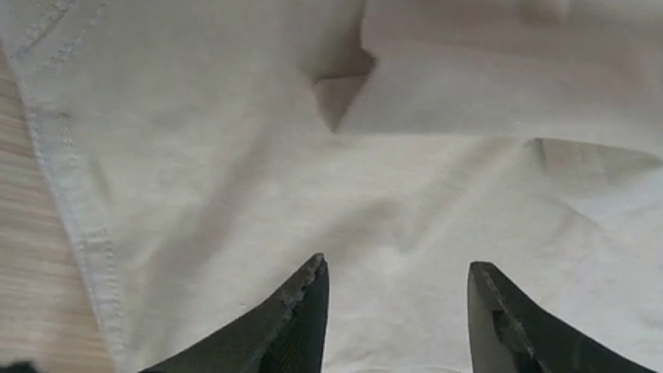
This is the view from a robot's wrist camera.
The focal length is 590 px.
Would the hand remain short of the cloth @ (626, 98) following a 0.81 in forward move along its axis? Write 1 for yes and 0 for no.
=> 1
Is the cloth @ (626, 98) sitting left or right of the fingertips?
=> The cloth @ (626, 98)? right.
